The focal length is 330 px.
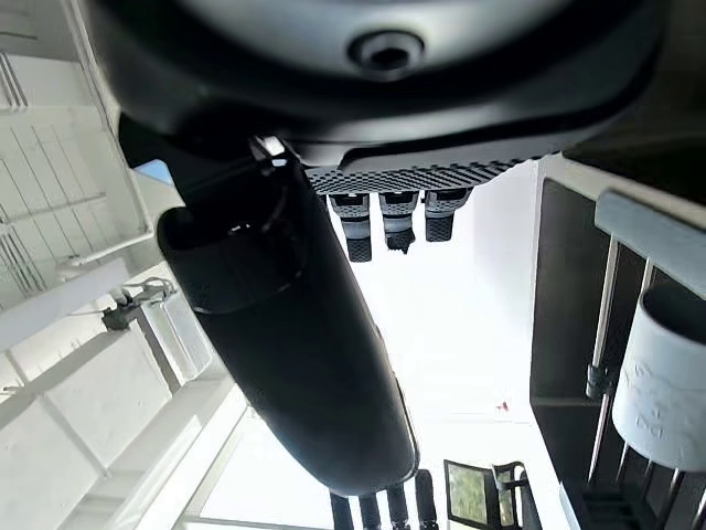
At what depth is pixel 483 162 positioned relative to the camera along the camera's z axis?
63 mm

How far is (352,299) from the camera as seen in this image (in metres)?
0.07

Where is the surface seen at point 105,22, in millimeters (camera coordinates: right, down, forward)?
(-30, -30, 39)

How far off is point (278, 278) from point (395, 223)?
4.56 inches

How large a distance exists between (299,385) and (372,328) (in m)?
0.02

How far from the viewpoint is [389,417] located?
7.8 cm

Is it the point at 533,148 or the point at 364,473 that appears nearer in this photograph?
the point at 533,148

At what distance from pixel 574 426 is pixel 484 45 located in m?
0.56

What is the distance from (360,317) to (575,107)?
4.9 centimetres

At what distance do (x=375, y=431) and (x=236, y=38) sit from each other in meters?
0.07

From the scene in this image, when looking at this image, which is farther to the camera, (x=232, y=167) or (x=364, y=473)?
(x=364, y=473)

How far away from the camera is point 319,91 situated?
0.04 meters

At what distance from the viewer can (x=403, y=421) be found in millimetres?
85

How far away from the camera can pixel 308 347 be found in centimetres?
6.4

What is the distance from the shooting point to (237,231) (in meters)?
0.05

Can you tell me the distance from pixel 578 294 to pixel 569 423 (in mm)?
188

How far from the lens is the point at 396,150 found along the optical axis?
56 millimetres

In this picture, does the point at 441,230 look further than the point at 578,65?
Yes

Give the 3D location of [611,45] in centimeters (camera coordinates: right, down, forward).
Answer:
(3.2, -2.9, 4.1)

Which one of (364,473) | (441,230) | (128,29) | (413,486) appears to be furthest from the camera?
(413,486)

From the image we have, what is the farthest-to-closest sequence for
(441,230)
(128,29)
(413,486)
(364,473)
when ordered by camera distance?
(413,486) > (441,230) > (364,473) > (128,29)

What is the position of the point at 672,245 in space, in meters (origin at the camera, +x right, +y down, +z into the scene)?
(0.160, -0.015, 0.166)

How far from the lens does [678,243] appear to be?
162mm
